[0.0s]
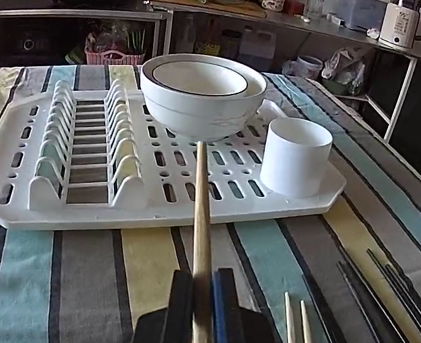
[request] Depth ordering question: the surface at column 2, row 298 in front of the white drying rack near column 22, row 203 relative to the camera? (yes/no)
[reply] Yes
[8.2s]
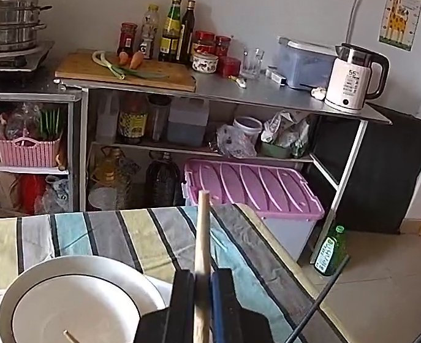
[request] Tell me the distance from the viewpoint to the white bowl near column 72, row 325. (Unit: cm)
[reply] 31.4
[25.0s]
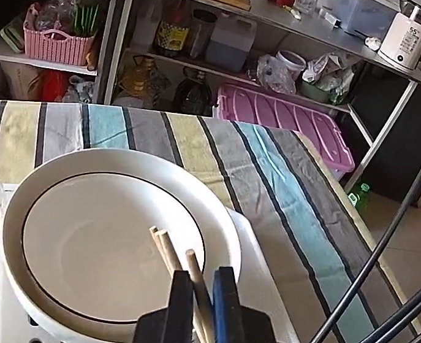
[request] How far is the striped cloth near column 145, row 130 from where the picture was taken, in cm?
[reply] 44.8
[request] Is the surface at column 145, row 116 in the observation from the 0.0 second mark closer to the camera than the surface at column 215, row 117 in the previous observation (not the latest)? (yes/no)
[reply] Yes
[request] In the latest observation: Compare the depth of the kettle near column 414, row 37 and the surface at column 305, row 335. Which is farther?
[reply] kettle near column 414, row 37
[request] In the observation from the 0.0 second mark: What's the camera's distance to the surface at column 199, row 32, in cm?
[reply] 159.8
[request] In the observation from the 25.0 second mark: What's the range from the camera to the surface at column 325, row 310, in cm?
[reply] 33.1
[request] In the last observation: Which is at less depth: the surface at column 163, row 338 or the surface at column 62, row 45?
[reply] surface at column 163, row 338
